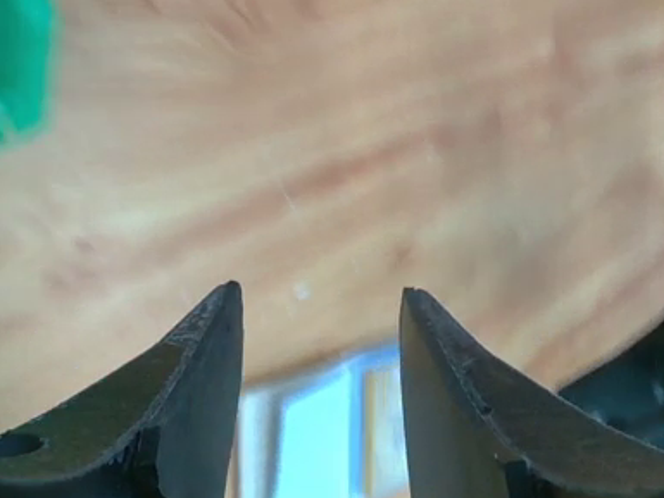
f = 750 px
From the camera's point of view, is the point at (95, 261) or the point at (478, 47) farther away? Answer: The point at (478, 47).
Which is nearest the camera out of the point at (269, 124) and the point at (461, 357)? Answer: The point at (461, 357).
Estimate how far from the lens the point at (230, 142) is. In mm, please. Answer: 355 mm.
Give me the depth of the point at (78, 28). In mm, please. Answer: 298 mm.
How far is the point at (81, 338) from where the picture was taken (mm)? Answer: 330 mm.
How distant is the point at (461, 357) from the point at (269, 124) (mm)? Answer: 279 mm.
